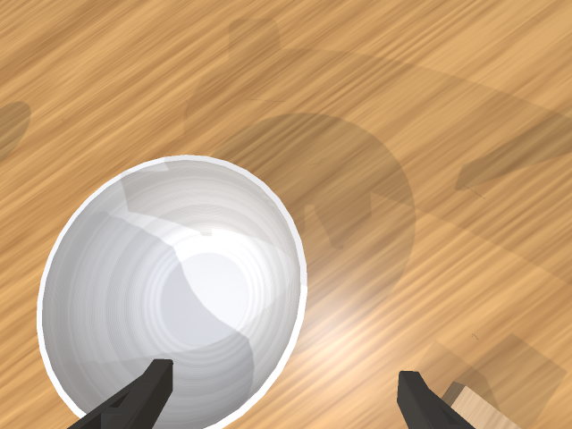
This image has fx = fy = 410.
### Find the real distance, not the image one, between point [542, 110] and point [131, 143]. I need it in inches. Return JSON.
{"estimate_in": 10.6}

### Work out how far point [131, 143] is from the camera's viewpoint. I need it in inches. Return JSON.
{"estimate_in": 11.6}

### I want to know how far the bowl at [174, 290] is from point [506, 31]. I need it in inches. Return JSON.
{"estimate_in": 10.5}

